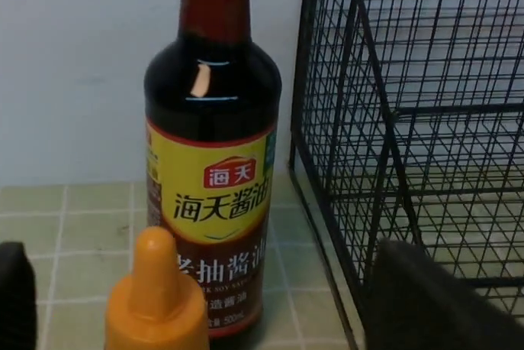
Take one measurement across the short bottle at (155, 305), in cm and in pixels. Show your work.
Physical span ≈ 3.0 cm
Edges: (107, 305), (205, 305)
Span in the image = 205 - 107 = 98 px
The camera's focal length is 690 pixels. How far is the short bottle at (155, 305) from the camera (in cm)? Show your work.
Distance = focal length · physical span / span in the image = 690 · 3.0 / 98 = 21.1 cm
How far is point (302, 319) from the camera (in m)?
0.41
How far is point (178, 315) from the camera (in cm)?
20.0
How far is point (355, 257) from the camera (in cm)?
39.4
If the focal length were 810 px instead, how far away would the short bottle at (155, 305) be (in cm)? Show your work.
Distance = focal length · physical span / span in the image = 810 · 3.0 / 98 = 24.8 cm
